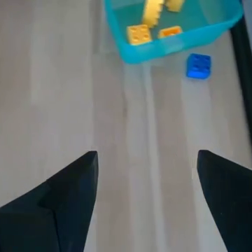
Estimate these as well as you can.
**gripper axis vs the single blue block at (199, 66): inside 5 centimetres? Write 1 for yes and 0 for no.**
0

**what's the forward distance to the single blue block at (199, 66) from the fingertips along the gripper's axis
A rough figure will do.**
roughly 26 centimetres

